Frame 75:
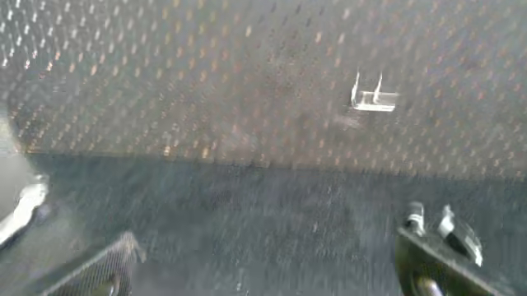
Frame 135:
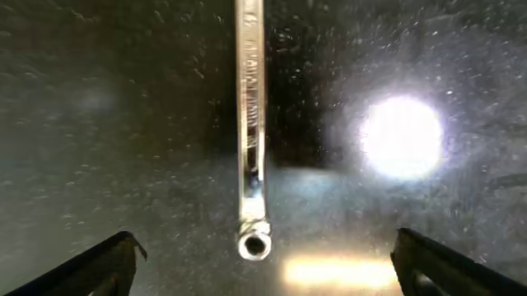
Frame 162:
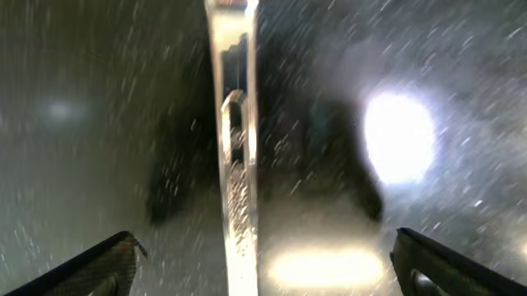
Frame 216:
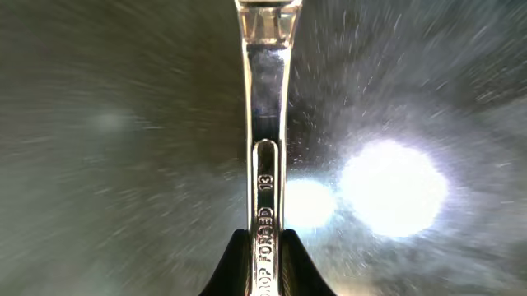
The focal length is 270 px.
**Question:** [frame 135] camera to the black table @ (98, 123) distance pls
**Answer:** Around 13.9 cm.

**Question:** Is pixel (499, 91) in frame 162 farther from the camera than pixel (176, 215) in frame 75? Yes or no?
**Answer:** No.

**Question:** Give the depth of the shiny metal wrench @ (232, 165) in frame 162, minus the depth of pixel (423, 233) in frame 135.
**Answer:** -4.7 cm.

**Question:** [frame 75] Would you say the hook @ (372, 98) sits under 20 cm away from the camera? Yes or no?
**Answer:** No.

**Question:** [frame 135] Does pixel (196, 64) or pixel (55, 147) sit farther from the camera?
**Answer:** Pixel (55, 147).

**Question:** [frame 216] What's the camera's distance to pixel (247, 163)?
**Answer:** Around 15.8 cm.

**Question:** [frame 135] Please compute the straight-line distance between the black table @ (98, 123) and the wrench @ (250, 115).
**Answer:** Around 8.2 cm.

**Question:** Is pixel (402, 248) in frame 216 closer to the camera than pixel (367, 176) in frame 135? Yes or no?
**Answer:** No.

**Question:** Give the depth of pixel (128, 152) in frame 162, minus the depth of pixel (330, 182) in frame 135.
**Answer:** -4.4 cm.

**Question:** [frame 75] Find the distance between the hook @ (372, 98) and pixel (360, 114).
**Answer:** Around 2.4 cm.

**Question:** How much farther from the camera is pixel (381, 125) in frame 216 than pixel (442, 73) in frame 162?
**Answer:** 6.1 cm.

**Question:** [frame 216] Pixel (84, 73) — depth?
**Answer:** Around 15.7 cm.

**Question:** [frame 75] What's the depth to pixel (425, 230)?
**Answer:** Around 29.0 cm.

